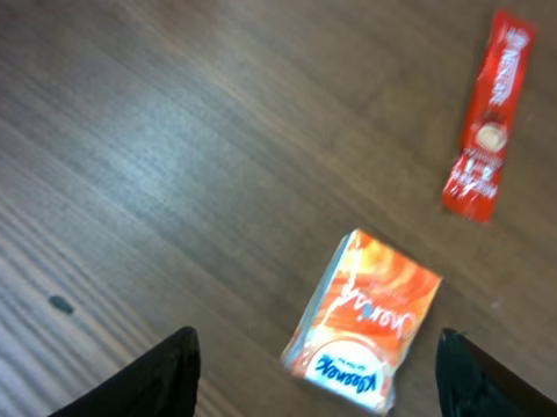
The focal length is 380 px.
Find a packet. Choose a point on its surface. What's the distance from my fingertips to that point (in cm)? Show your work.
Where the fingertips would meet: at (317, 346), depth: about 9.5 cm
Packet: at (346, 351), depth: about 17.1 cm
Ahead = object depth - fingertip depth = 17.1 - 9.5 = 7.6 cm
Right of the fingertips: about 1.3 cm
Down from the fingertips: about 3.1 cm
Distance = sqrt(ahead^2 + right^2 + down^2) = sqrt(7.6^2 + 1.3^2 + 3.1^2) = 8.3 cm
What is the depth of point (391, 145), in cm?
23.5
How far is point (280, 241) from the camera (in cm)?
21.0
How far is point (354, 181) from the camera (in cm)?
22.6
